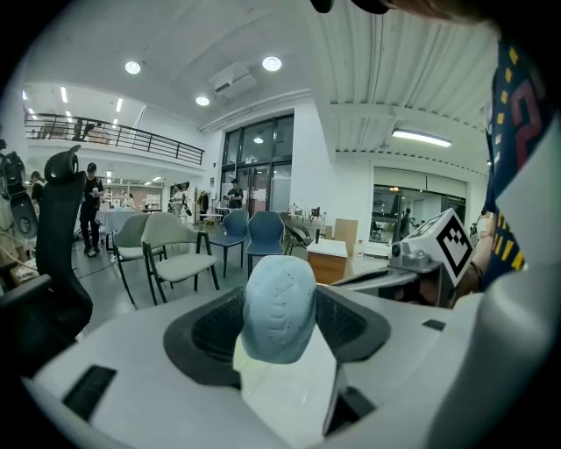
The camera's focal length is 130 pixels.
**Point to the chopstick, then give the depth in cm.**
not in this picture

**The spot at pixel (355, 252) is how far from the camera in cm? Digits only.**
309

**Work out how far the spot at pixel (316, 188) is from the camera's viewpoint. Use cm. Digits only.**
372

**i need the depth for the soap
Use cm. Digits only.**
8

